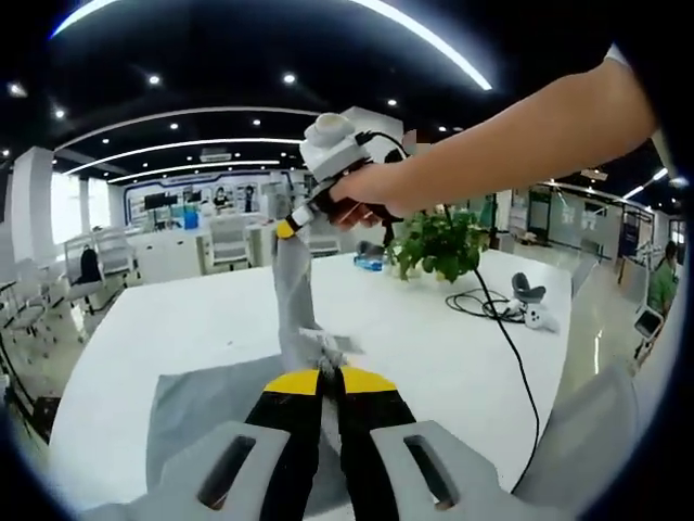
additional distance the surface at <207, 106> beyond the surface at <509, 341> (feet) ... 7.5
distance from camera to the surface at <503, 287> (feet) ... 2.7
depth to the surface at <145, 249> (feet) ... 6.3
